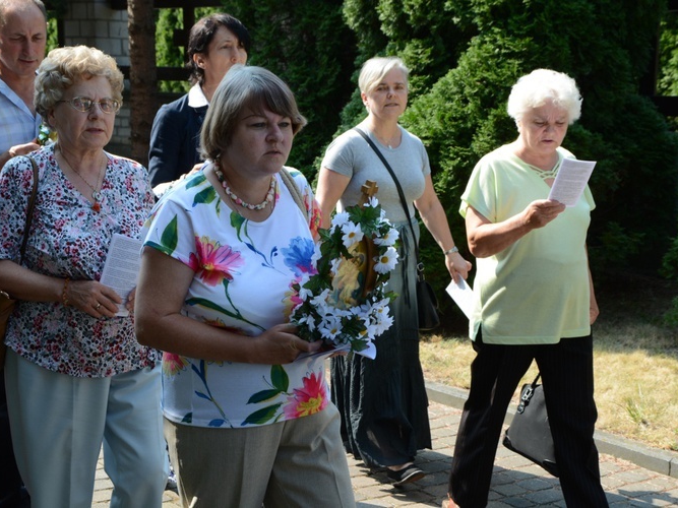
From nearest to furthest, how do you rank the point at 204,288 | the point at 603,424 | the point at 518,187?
the point at 204,288, the point at 518,187, the point at 603,424

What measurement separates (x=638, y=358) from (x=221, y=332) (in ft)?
16.8

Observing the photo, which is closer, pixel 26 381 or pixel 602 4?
pixel 26 381

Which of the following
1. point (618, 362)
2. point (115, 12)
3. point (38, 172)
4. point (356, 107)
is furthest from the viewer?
point (115, 12)

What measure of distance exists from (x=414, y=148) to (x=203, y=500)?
3154mm

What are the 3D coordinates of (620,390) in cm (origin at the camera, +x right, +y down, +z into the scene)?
(185, 90, 661)

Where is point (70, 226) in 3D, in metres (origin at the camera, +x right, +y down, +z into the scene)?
(-0.98, -0.10, 3.67)

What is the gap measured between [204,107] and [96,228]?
1.54 meters

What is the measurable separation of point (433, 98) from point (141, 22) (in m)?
6.03

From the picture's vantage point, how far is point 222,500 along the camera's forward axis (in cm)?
298

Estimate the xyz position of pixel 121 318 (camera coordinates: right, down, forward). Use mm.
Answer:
(-808, 240, 3728)

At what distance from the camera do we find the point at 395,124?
570cm

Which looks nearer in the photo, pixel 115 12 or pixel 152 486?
pixel 152 486

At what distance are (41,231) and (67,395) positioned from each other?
613mm

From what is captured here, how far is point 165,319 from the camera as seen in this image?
286cm

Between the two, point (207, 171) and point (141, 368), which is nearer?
point (207, 171)

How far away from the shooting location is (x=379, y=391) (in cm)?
560

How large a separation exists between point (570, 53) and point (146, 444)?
221 inches

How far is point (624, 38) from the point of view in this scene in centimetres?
870

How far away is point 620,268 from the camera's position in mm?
9814

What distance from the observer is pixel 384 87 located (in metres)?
5.56

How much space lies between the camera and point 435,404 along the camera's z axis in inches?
276

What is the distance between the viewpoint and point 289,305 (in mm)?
2920
